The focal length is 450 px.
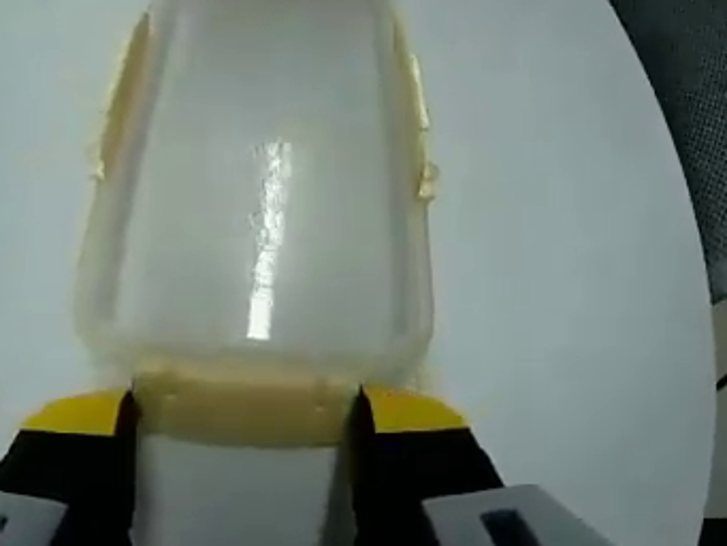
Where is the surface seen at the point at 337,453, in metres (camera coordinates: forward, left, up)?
(0.130, 0.005, -0.055)

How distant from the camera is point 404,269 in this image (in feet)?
0.497

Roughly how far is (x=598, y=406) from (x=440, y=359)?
0.071 m

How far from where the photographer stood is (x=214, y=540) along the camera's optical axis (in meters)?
0.116

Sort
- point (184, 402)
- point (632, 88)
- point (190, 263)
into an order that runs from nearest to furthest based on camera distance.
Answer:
point (184, 402) → point (190, 263) → point (632, 88)

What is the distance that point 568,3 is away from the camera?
219mm

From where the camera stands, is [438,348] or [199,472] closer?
[199,472]

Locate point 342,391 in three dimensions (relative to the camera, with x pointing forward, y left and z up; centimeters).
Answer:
(12.4, 0.5, -3.3)

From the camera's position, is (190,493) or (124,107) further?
(124,107)

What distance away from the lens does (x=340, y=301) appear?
0.144m

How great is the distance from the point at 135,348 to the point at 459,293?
0.107 m

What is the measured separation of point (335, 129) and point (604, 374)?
14.2 cm

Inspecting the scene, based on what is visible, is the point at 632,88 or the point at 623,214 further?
the point at 632,88

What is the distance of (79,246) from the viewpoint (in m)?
0.131

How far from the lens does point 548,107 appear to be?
187 mm

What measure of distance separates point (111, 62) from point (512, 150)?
17.3cm

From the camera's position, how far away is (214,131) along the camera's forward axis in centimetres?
15.2

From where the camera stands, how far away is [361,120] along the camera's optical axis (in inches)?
6.47

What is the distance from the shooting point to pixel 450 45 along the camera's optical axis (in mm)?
186

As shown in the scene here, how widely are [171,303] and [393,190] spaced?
8.4 centimetres

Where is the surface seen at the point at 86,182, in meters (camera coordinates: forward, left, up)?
(0.137, 0.098, 0.030)

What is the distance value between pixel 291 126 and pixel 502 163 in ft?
0.278

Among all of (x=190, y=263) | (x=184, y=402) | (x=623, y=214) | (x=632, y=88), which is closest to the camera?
(x=184, y=402)
